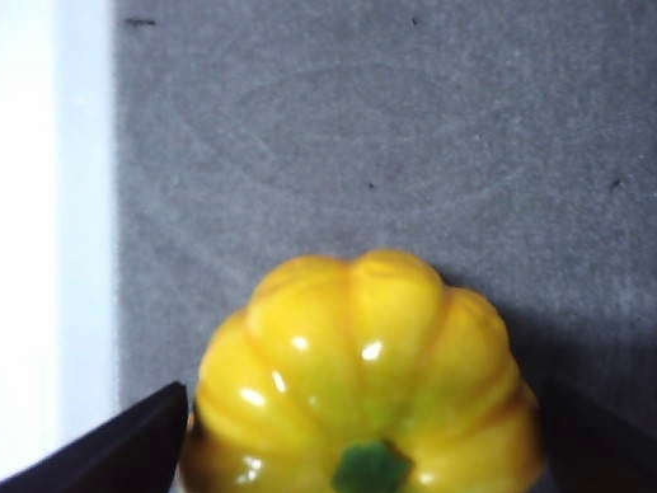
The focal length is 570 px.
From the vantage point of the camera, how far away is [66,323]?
0.169m

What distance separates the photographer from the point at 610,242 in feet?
0.522

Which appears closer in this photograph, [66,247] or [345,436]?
[345,436]

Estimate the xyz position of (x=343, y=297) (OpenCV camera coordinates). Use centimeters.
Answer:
(0.3, 1.0, 10.6)

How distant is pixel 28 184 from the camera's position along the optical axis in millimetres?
171

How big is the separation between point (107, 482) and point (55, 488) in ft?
0.035

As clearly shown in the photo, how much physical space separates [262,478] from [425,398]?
3.2cm

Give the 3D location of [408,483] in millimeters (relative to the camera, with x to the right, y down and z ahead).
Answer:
(14, 42, 101)

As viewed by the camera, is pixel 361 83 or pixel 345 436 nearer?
pixel 345 436

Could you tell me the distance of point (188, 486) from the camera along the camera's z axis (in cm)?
10.7

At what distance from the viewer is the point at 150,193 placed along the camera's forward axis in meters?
0.168

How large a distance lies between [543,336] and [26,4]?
0.176m

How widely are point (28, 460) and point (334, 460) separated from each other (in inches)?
4.47

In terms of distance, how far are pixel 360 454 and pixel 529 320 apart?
0.082m

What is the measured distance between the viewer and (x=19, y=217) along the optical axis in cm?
17.1

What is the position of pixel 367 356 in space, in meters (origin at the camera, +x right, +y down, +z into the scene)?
(0.007, 0.019, 0.100)

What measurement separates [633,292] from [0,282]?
0.180 m

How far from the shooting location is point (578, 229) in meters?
0.160

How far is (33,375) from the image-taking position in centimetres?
16.9

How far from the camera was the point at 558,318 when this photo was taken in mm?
159

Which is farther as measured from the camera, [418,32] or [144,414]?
[418,32]
